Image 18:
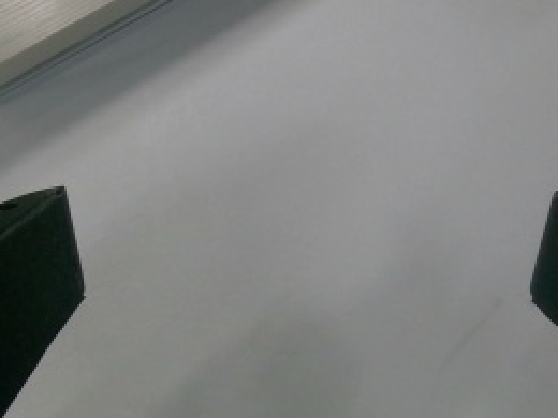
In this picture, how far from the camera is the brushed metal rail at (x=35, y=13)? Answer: 21.5 cm
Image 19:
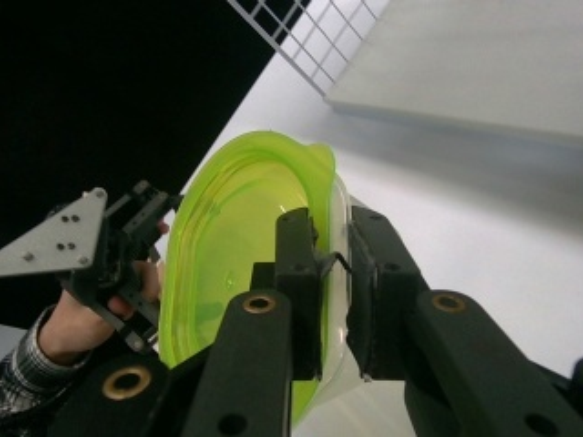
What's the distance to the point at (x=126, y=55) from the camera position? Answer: 103.7 cm
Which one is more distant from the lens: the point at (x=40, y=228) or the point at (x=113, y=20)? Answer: the point at (x=113, y=20)
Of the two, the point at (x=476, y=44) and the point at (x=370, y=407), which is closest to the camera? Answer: the point at (x=370, y=407)
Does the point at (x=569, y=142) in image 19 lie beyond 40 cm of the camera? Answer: no
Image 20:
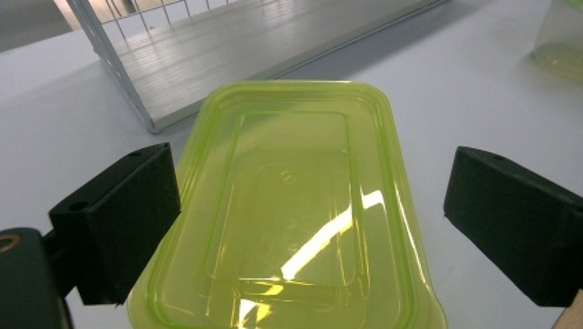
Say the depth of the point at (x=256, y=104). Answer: 24.8 cm
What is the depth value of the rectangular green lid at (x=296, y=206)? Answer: 18.6 cm
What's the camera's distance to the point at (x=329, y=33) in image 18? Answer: 21.9 cm
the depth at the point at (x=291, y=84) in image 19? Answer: 46.3 cm
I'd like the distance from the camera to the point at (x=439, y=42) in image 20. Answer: 30.8 cm
